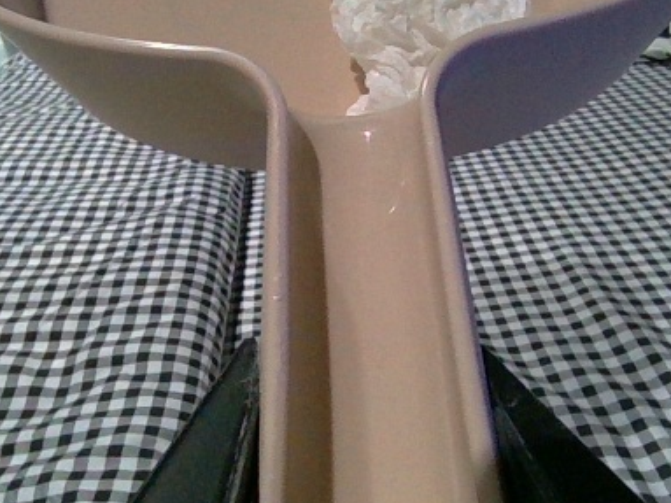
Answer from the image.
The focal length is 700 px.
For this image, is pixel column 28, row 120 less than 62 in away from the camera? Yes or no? yes
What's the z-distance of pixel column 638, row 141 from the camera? 36.1 in
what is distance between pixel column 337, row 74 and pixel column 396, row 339 4.2 in
